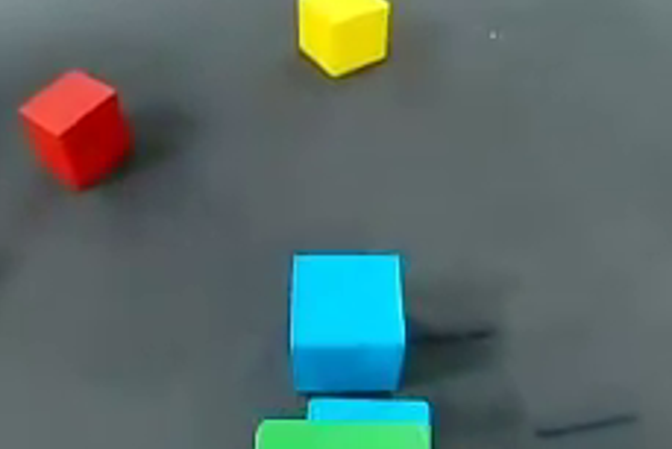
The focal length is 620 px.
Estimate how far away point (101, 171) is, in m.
0.229
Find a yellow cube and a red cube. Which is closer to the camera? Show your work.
Yellow cube: pixel (341, 16), depth: about 25.3 cm
Red cube: pixel (74, 124), depth: about 20.7 cm
Comparison: 20.7 < 25.3
Closer to the camera: red cube
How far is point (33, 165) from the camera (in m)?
0.232
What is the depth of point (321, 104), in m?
0.260
